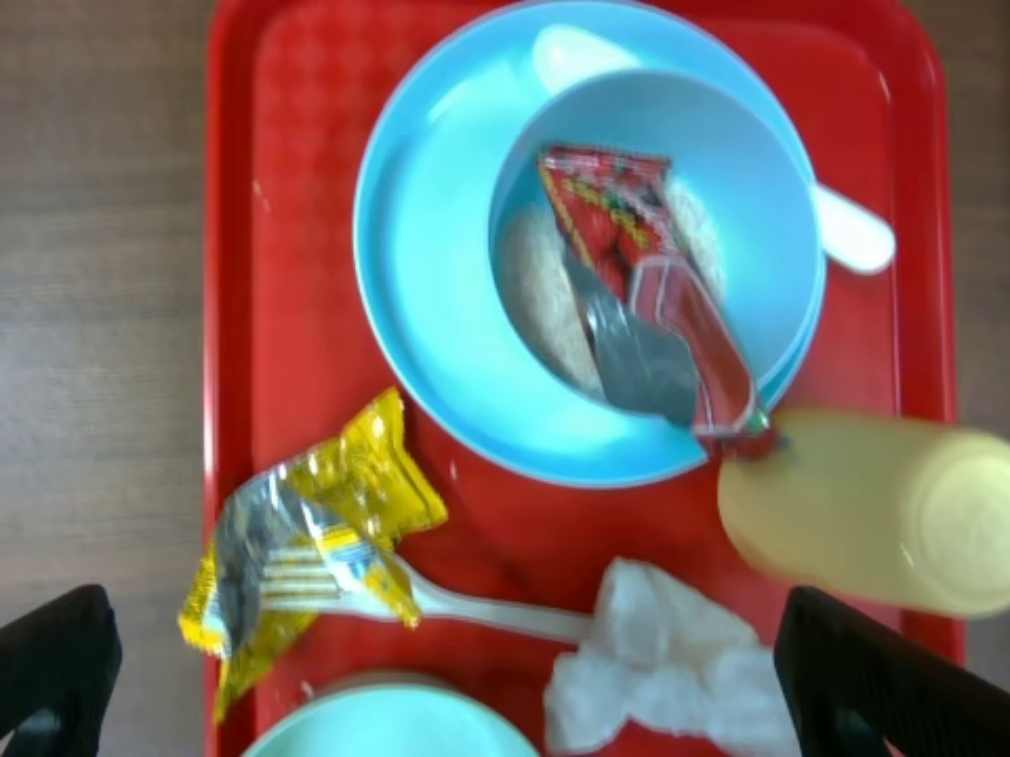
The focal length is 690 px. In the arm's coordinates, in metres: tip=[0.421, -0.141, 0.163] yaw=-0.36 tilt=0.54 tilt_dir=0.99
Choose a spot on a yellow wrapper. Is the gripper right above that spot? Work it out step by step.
Yellow wrapper: pixel (280, 507)
Going straight down, the gripper lands at: (395, 500)
Gap right in the picture: about -0.039 m
Gap up in the picture: about -0.001 m
Picture right, in the arm's axes = (cos(yaw), sin(yaw)) = (cos(-0.36), sin(-0.36)) = (0.936, -0.352)
Picture up, in the arm's axes = (-sin(yaw), cos(yaw)) = (0.352, 0.936)
Move = gap right * picture right + gap up * picture up = -0.039 * (0.936, -0.352) + (-0.001) * (0.352, 0.936) = (-0.037, 0.013) m
Target = tip + move = (0.421, -0.141) + (-0.037, 0.013) = (0.384, -0.128) m
Length of the move = sqrt((-0.037)^2 + 0.013^2) = 0.039 m
Lined up (within 0.02 m)? 0.039 >= 0.02, so no
